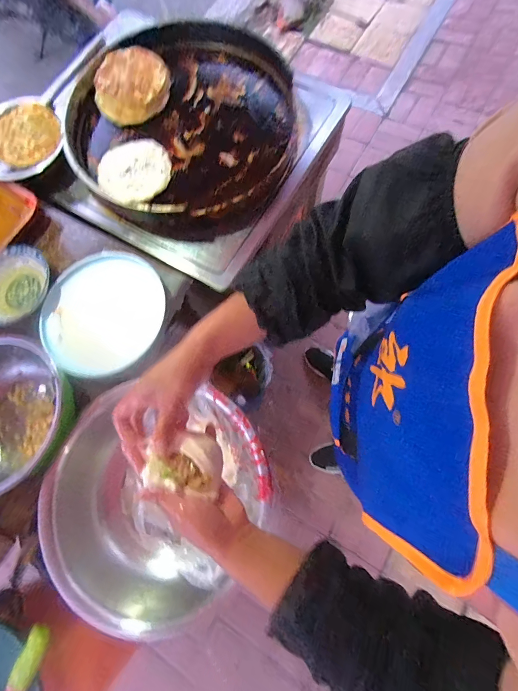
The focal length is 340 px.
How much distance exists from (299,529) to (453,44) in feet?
9.105

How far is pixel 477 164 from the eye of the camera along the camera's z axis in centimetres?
23.5

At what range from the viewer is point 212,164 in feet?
2.667

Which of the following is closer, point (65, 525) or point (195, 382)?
point (195, 382)

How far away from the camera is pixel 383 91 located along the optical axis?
198.9 centimetres

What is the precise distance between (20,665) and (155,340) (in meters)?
0.575

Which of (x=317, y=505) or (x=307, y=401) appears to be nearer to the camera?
(x=317, y=505)

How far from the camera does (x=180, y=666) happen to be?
44.97 inches

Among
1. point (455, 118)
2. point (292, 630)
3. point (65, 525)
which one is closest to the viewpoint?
point (292, 630)

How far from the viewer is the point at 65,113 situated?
0.811 metres

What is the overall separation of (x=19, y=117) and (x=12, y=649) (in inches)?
43.73

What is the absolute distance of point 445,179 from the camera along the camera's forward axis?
0.251m

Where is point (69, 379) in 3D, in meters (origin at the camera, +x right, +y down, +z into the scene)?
(-0.364, 0.066, 0.650)

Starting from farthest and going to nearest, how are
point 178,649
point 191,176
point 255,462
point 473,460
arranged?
point 178,649, point 191,176, point 255,462, point 473,460

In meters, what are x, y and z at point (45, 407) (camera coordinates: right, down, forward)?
(-0.412, 0.121, 0.652)

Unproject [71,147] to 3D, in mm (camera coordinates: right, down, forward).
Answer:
(-435, -457, 782)

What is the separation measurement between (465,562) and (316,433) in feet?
3.842

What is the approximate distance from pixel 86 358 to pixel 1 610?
0.499 metres

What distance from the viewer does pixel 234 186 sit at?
811 millimetres

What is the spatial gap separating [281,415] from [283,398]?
6.9 cm

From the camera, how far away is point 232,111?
852 millimetres

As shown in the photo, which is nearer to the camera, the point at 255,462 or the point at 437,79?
the point at 255,462

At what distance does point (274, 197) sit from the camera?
32.80 inches
